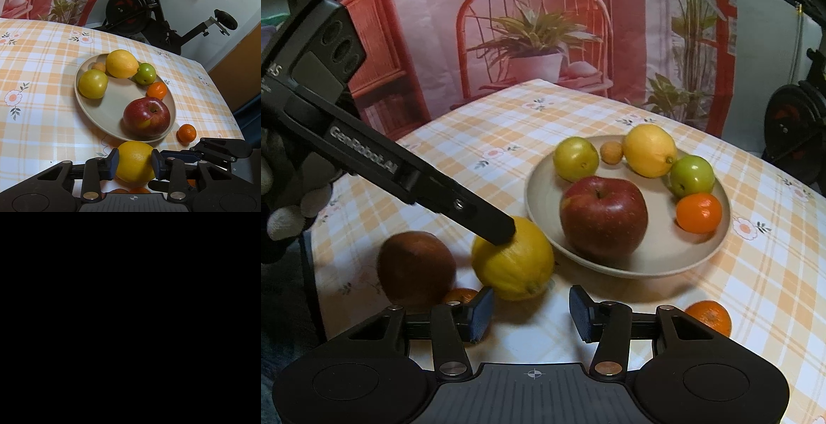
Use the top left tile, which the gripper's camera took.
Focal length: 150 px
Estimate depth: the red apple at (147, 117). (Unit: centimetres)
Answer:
Approximately 19.2 centimetres.
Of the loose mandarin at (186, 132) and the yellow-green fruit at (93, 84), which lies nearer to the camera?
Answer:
The yellow-green fruit sits closer.
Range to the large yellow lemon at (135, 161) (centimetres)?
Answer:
14.6 centimetres, roughly.
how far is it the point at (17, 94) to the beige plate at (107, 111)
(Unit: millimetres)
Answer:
Straight line: 154 millimetres.
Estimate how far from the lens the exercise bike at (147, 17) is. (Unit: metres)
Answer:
Looks like 1.102 metres.
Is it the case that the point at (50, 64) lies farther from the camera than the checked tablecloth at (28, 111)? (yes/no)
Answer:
Yes.
